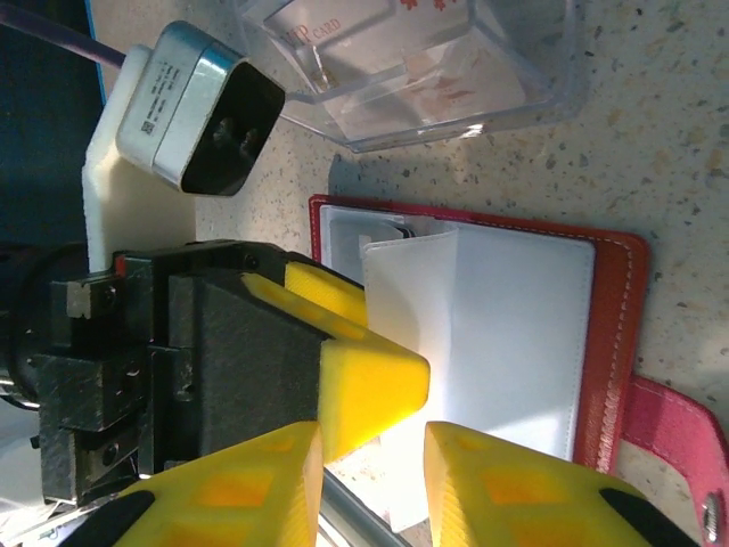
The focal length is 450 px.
Is the dark red card holder at pixel [621, 343] inside 100 mm of the manipulator's finger tips?
Answer: Yes.
